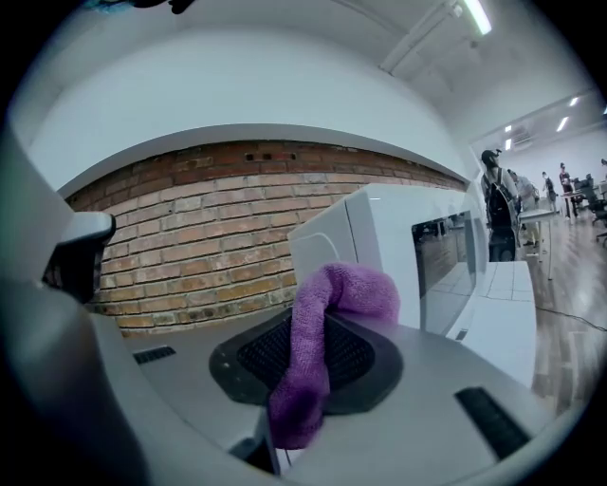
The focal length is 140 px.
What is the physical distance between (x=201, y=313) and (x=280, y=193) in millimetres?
568

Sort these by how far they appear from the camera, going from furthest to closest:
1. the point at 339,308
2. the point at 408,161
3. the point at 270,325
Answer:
the point at 408,161, the point at 339,308, the point at 270,325

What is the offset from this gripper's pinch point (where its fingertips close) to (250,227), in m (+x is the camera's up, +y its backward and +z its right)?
(0.093, -0.418, -0.213)

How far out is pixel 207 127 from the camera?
36.9 cm

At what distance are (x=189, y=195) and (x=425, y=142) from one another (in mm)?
1687

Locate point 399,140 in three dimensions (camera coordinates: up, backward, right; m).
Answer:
(0.634, -0.727, 0.592)

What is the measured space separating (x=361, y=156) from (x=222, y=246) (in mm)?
872

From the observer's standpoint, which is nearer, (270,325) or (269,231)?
(270,325)

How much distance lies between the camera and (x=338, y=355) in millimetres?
76

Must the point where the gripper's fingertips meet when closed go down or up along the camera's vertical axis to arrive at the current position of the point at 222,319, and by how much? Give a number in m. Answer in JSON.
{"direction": "down", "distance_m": 0.253}

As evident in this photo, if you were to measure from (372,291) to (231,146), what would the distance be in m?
0.72

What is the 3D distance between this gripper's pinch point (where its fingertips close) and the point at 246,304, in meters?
0.48

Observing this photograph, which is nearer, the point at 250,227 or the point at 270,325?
the point at 270,325

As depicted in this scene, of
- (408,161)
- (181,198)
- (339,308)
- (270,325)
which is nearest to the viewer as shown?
(270,325)

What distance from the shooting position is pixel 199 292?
0.43 m

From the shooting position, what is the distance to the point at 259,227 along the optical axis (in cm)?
53.5

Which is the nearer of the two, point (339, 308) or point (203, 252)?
point (339, 308)

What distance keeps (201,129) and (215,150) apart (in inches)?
5.34

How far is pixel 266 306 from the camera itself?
1.666 feet

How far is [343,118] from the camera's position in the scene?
0.57 metres

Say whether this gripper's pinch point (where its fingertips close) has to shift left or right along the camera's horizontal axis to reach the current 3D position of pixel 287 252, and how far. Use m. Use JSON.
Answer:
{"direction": "left", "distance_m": 0.074}

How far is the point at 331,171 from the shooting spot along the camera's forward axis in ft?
2.22

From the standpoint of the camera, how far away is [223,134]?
1.409ft

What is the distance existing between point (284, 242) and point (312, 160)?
1.374 feet

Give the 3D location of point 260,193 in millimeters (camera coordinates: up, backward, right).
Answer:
(181, -550, -195)

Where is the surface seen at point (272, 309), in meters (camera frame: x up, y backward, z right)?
(-0.280, -0.512, -0.138)

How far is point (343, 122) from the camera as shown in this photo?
0.57 meters
